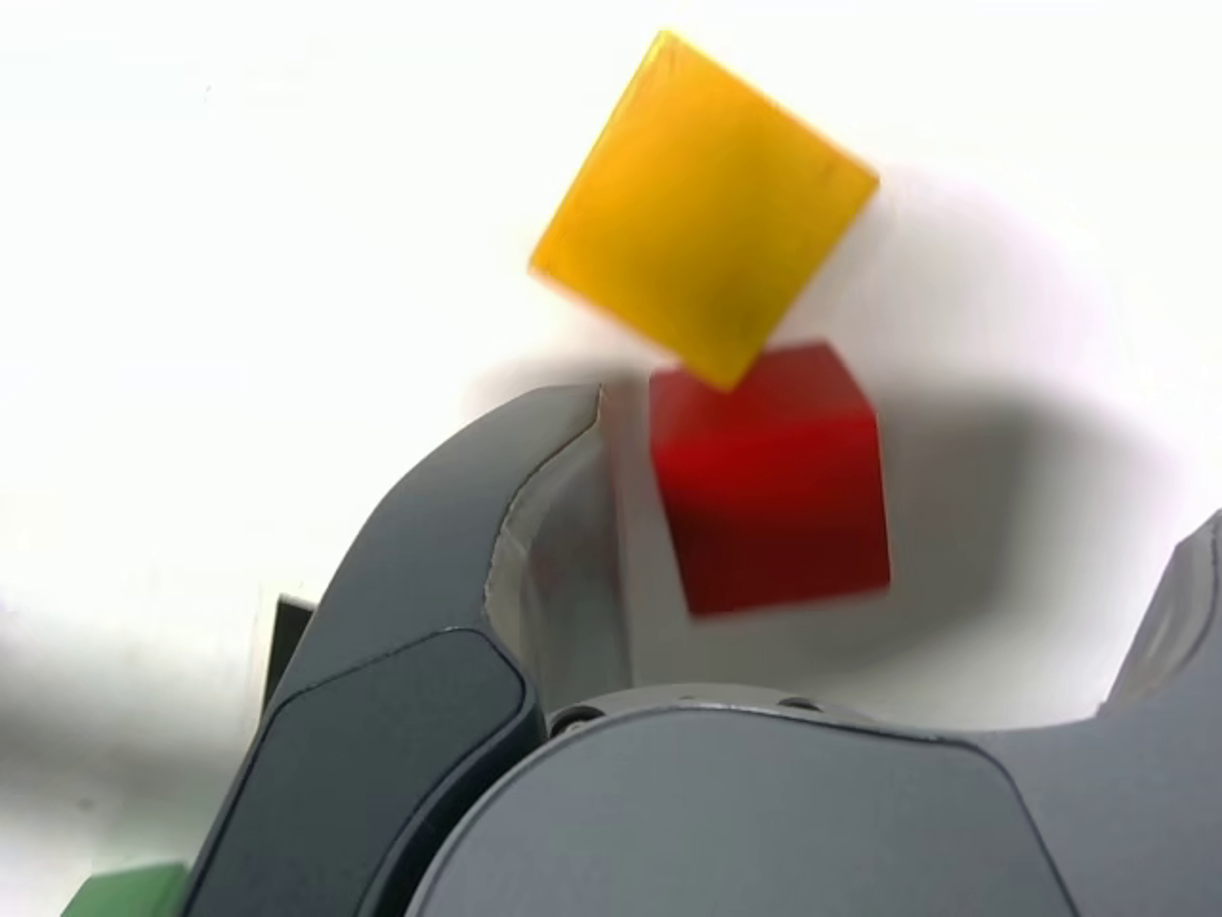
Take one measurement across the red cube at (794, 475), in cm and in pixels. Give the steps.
Physical size ≈ 3.8 cm
Edge pixels: (663, 499), (881, 460)
Size in the image = √((881 - 663)² + (499 - 460)²) = 221 px
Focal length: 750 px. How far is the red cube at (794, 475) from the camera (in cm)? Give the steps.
Depth = focal length · physical size / size in the image = 750 · 3.8 / 221 = 12.9 cm
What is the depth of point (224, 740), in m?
0.229
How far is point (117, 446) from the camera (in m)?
0.184
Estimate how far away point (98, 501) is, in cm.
19.2
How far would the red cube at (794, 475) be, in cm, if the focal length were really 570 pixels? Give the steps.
Depth = focal length · physical size / size in the image = 570 · 3.8 / 221 = 9.8 cm
